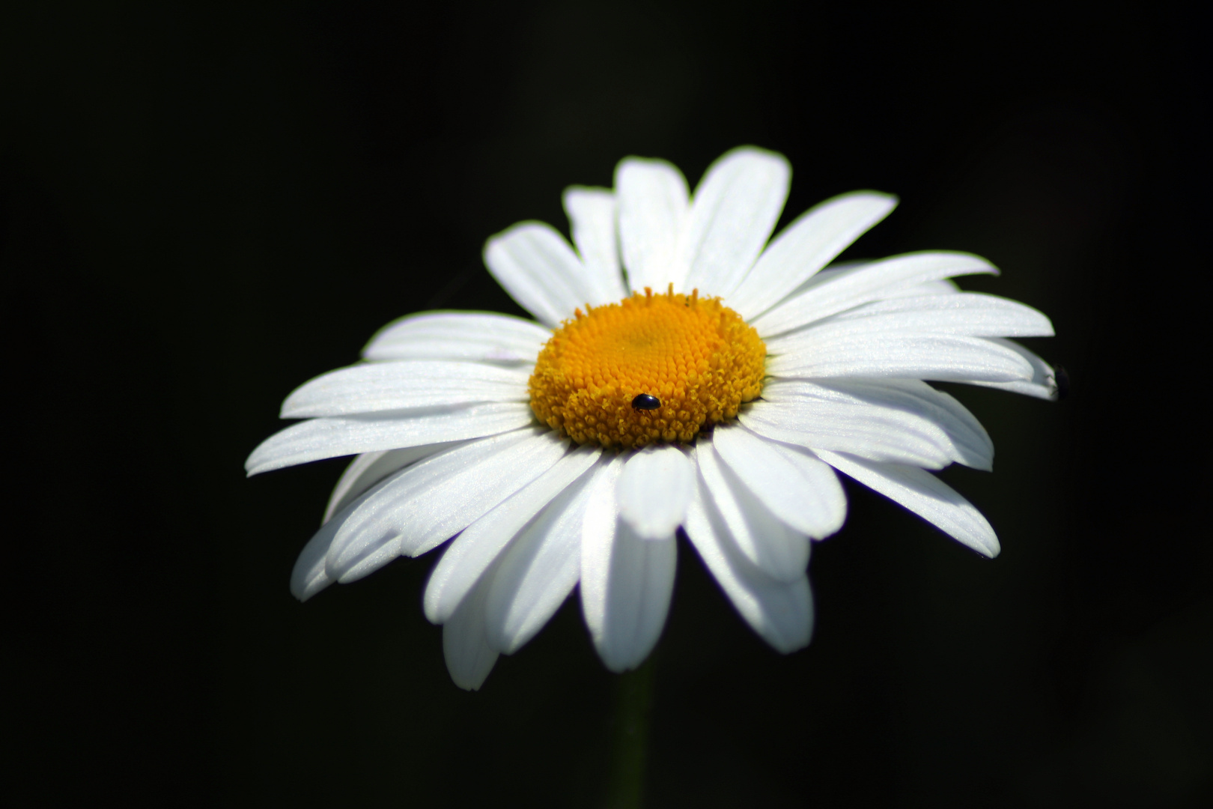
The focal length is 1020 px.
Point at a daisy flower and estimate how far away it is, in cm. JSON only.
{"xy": [653, 413], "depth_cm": 6.6}
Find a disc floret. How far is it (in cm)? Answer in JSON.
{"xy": [651, 366], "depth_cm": 6.8}
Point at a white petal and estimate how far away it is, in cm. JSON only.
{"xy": [382, 433], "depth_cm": 6.9}
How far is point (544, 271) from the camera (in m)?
0.083
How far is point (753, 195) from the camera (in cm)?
8.0
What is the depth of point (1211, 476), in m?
0.089
